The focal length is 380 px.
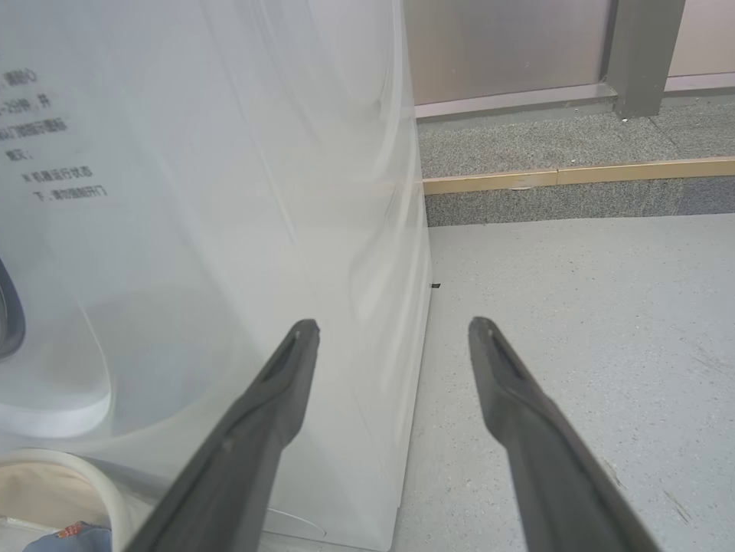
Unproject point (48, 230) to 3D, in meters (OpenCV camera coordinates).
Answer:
(-0.114, -0.016, 0.139)

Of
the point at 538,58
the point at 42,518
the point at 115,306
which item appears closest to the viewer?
the point at 115,306

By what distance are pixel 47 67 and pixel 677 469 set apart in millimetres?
596

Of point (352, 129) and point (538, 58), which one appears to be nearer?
point (352, 129)

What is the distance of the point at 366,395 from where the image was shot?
0.303 meters

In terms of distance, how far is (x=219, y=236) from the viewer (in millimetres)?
137

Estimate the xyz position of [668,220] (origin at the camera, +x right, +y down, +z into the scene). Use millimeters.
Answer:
(612, -113, 715)

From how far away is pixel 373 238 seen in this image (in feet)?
1.077

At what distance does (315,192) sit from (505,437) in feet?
0.550

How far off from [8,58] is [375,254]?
259 millimetres

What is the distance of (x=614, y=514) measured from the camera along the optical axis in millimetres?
54

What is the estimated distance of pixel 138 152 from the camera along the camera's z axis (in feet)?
0.366

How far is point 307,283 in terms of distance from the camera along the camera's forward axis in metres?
0.204

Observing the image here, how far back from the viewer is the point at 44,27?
9.3 centimetres

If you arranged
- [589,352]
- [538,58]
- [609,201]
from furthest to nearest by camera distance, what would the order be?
[538,58]
[609,201]
[589,352]

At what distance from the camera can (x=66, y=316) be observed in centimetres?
21.6

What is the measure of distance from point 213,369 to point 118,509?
20.6cm

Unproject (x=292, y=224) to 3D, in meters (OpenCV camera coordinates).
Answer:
(-0.037, -0.025, 0.186)

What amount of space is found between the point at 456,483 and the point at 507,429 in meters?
0.429

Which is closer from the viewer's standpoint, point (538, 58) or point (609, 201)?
point (609, 201)

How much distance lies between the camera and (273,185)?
0.558 feet

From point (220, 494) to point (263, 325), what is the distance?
0.346ft

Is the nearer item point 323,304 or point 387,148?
point 323,304
